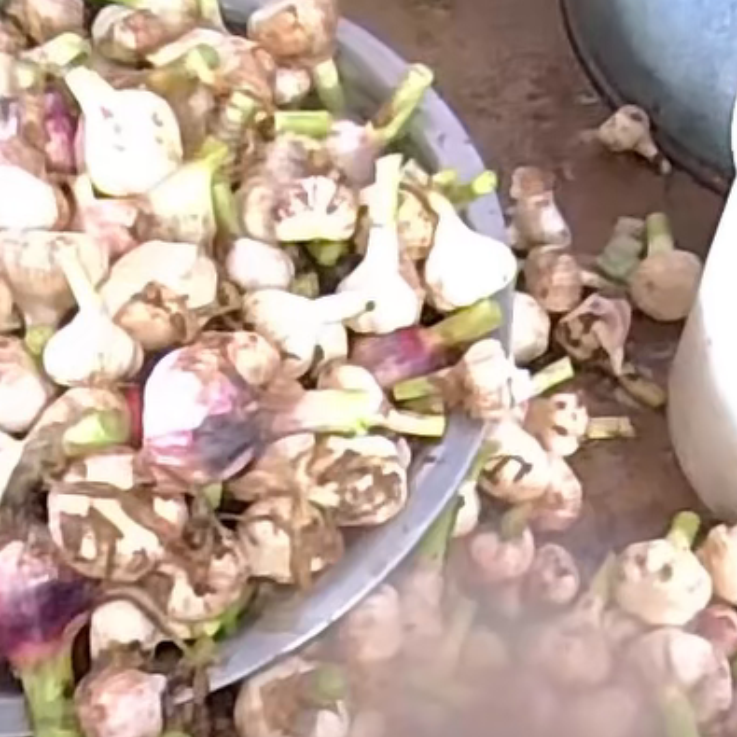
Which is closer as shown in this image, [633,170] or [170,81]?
[170,81]

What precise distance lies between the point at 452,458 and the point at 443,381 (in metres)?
0.044

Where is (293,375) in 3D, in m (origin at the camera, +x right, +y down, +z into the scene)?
(-0.041, 0.004, 0.587)

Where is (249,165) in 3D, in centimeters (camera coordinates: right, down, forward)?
(-7.6, -12.9, 67.1)

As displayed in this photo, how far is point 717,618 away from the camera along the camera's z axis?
0.655 metres

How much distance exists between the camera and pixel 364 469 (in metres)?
0.563

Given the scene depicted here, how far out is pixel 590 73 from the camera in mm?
965

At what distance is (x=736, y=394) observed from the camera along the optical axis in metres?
0.639

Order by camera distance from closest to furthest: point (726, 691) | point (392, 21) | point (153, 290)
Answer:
point (153, 290)
point (726, 691)
point (392, 21)

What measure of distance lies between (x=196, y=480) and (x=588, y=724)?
288 millimetres

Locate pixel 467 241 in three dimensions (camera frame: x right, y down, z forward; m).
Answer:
(0.060, -0.076, 0.633)

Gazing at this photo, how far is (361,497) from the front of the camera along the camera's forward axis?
0.553 metres

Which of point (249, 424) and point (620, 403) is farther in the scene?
point (620, 403)

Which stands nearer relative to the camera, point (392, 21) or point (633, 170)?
point (633, 170)

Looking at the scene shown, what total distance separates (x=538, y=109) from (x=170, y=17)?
35.4 centimetres

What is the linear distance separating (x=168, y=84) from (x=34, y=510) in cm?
27.9

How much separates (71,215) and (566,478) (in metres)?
0.363

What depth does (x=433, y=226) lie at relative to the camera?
63.1 centimetres

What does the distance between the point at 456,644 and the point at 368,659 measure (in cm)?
9.3

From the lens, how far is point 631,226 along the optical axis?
0.881 metres

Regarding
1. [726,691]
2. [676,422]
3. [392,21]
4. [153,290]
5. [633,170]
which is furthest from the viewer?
[392,21]

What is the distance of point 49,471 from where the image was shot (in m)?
0.502

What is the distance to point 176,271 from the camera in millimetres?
564
